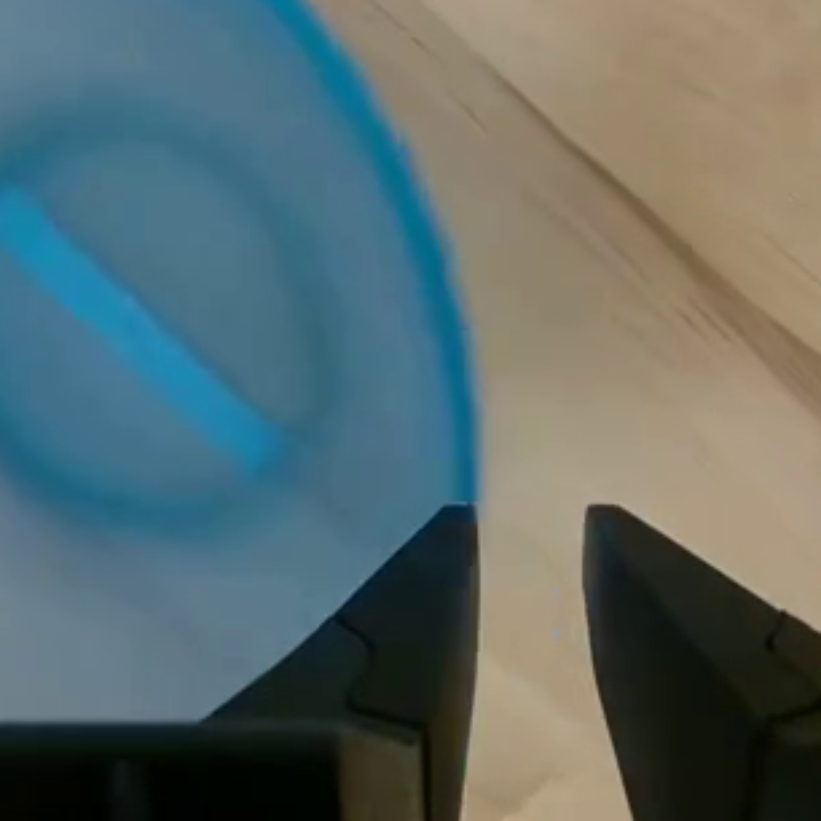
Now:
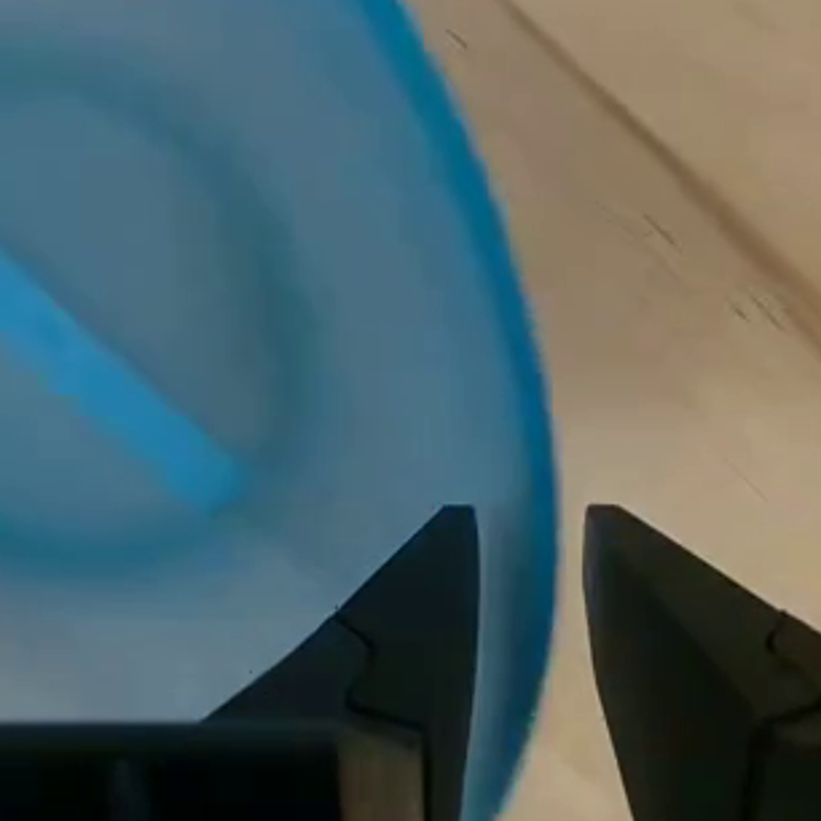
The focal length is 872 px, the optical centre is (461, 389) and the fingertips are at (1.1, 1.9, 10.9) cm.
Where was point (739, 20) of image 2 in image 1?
[681, 89]
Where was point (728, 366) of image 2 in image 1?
[681, 363]
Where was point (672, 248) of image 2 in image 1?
[631, 267]
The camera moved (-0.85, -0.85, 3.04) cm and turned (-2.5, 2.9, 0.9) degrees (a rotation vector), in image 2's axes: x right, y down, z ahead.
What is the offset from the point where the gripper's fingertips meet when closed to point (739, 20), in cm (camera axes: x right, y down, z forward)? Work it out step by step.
In image 1: (681, 89)
Lens distortion: small
Without the rotation = (681, 89) rotated by (2.5, -2.9, -0.9) degrees = (633, 46)
Parallax in x = 633 - 739 = -106 px
Pixels from centre = 633 - 461 = 172 px
Depth = (focal length * move right - pixels from centre * move ahead) / parallax = (872 * (-0.85) - 172 * 3.04) / (-106) = (-741.2 - 522.88) / (-106) = -1264.08 / (-106) = 11.9 cm
Right of the camera = (x - centre x) * depth / focal length = (739 - 461) * 11.9 / 872 = 3.8 cm
Down from the camera = (y - centre y) * depth / focal length = (20 - 389) * 11.9 / 872 = -5.0 cm
From the fingertips = (right, down, depth) - fingertips = (3.8, -5.0, 11.9) - (1.1, 1.9, 10.9) = (2.7, -6.9, 1.0) cm
If I closed now, would that point be between the fingertips? no
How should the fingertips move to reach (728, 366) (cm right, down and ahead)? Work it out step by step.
In image 1: (681, 363)
Lens distortion: small
Without the rotation = (681, 363) rotated by (2.5, -2.9, -0.9) degrees = (634, 322)
Parallax in x = 634 - 728 = -94 px
Pixels from centre = 634 - 461 = 173 px
Depth = (focal length * move right - pixels from centre * move ahead) / parallax = (872 * (-0.85) - 173 * 3.04) / (-94) = (-741.2 - 525.92) / (-94) = -1267.12 / (-94) = 13.5 cm
Right of the camera = (x - centre x) * depth / focal length = (728 - 461) * 13.5 / 872 = 4.1 cm
Down from the camera = (y - centre y) * depth / focal length = (366 - 389) * 13.5 / 872 = -0.4 cm
From the fingertips = (right, down, depth) - fingertips = (4.1, -0.4, 13.5) - (1.1, 1.9, 10.9) = (3.0, -2.3, 2.6) cm
If I closed now, would that point be between the fingertips? no
